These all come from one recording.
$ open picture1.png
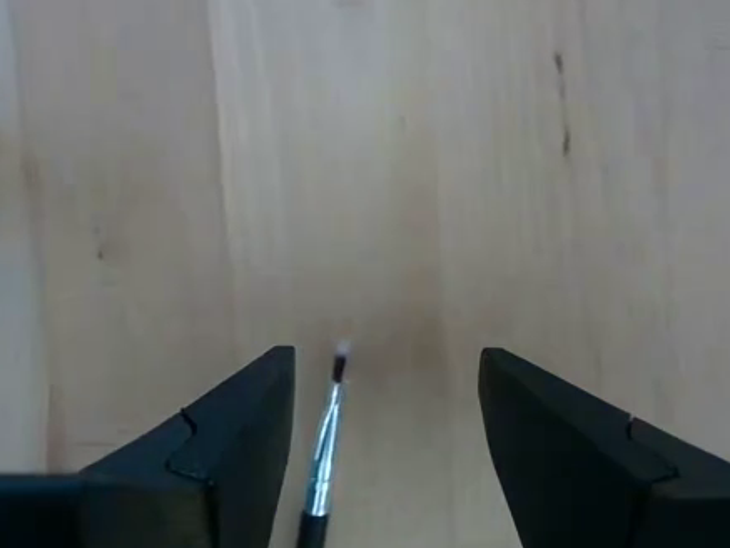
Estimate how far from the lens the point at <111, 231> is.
12.3 cm
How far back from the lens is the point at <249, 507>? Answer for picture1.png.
7.3 cm
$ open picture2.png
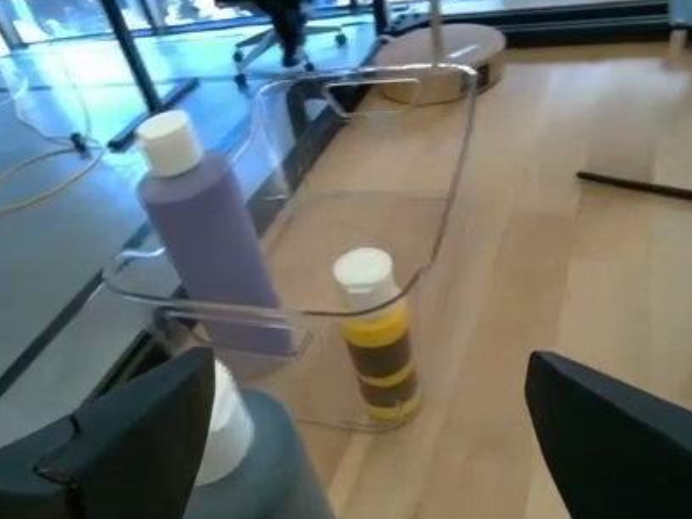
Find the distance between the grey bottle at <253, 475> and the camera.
14.5 cm
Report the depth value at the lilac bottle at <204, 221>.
27.5 cm
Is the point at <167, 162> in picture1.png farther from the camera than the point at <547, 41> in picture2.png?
no
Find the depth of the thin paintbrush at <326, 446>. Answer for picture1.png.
12.3 cm
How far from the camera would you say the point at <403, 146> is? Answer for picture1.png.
11.7 cm
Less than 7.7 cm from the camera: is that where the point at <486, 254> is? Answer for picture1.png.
no
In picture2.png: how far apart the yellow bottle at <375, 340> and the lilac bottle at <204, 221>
10.3 cm
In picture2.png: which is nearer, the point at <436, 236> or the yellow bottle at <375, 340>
the yellow bottle at <375, 340>
